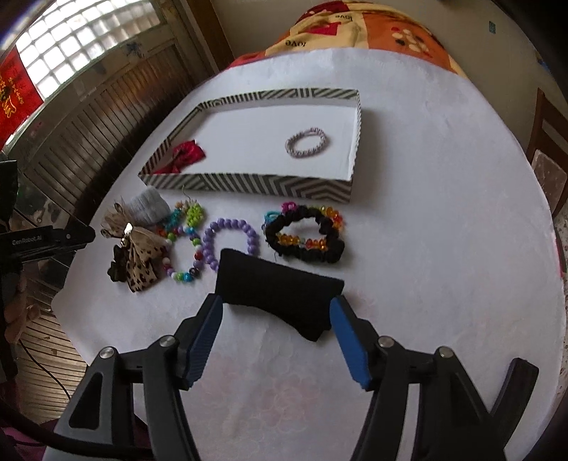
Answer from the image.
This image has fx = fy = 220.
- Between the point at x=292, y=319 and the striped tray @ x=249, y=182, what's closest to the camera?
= point at x=292, y=319
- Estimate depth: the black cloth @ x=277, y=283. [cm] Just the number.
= 17.2
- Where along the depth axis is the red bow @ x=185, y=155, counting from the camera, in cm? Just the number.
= 32.3
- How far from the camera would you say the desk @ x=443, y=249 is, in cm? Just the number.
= 17.4
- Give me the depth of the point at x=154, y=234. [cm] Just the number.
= 23.7
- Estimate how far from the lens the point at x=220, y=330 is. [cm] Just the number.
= 19.2
